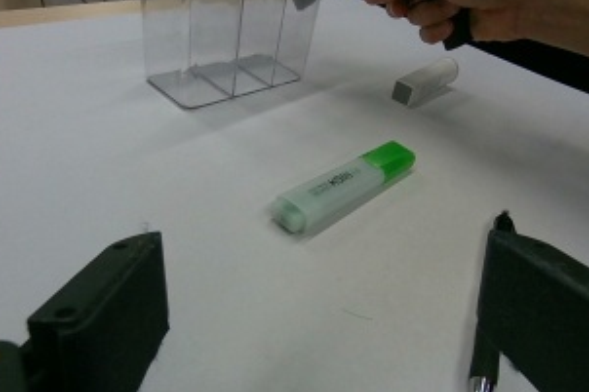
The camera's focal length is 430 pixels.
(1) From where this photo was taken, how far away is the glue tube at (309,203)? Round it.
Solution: Around 23 centimetres.
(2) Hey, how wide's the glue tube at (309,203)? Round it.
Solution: Around 2 centimetres.
